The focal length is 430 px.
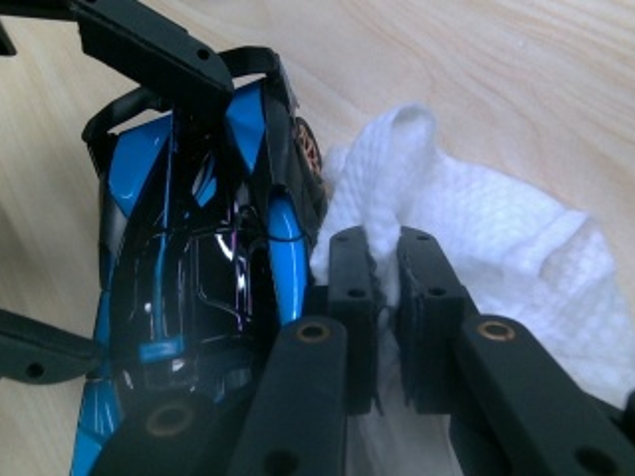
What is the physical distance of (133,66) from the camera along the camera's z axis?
0.115 metres

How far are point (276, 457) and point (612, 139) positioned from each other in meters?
0.120

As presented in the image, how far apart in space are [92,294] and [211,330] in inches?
3.22

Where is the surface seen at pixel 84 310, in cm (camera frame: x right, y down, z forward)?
(-8.1, 2.5, 15.5)

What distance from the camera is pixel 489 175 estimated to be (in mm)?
99

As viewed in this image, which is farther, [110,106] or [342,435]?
[110,106]

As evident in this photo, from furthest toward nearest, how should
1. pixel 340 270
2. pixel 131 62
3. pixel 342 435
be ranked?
1. pixel 131 62
2. pixel 340 270
3. pixel 342 435

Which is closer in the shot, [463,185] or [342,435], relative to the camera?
[342,435]

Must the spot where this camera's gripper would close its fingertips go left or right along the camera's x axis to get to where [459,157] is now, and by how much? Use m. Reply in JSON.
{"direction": "right", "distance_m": 0.027}

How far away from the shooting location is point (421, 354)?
0.071m

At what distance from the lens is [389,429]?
0.081 meters

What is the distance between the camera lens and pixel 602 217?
0.106 m

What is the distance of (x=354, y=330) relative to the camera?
0.072m

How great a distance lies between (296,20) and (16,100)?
15.6cm

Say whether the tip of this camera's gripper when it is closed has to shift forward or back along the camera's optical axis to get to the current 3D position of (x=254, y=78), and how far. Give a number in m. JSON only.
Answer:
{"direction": "forward", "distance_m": 0.019}

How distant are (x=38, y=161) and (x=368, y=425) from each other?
0.193m

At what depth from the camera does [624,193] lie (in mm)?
107

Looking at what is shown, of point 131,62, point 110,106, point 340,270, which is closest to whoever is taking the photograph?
point 340,270

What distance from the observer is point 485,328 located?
0.215ft

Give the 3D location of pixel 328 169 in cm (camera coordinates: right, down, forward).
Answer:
(0.3, -2.0, 12.8)

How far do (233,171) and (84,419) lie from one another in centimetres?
6.9

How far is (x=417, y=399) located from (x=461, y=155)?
0.081 metres

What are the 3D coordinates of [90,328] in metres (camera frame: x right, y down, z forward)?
(-0.077, 0.031, 0.150)

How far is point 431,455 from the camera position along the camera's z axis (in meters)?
0.079

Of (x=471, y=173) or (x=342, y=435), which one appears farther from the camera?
(x=471, y=173)

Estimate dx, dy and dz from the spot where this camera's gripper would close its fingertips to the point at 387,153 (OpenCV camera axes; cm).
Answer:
(0.0, -2.4, -2.0)

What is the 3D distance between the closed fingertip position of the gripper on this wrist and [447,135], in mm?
50
